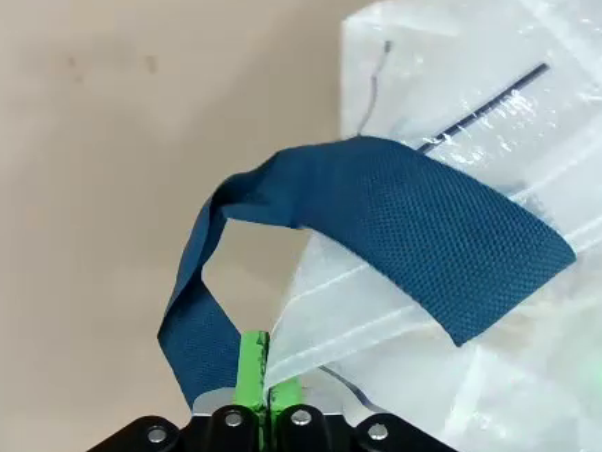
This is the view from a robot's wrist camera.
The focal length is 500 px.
is the camera less than 30 cm away from point (269, 269)

no

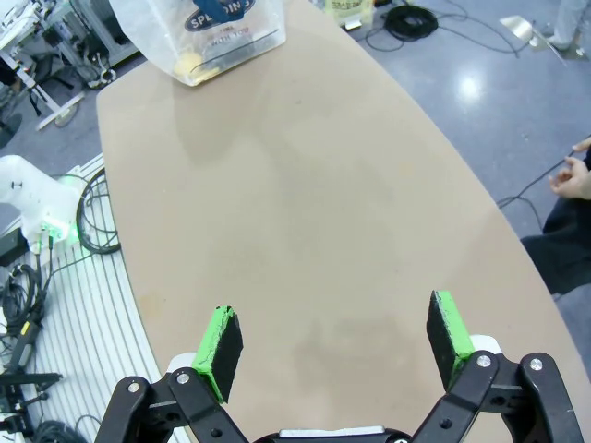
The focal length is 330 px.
is the camera less than 30 cm away from point (413, 310)

no

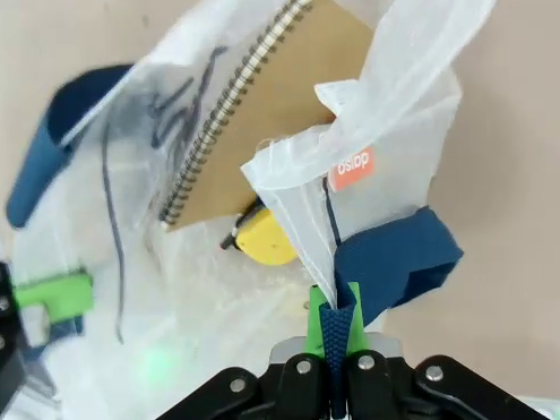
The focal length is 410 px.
is the camera less than 20 cm away from point (551, 112)

no

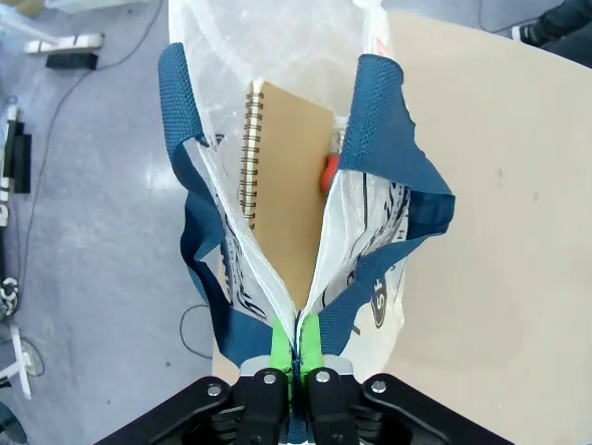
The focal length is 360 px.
is the camera less than 300 cm away from point (11, 270)

yes

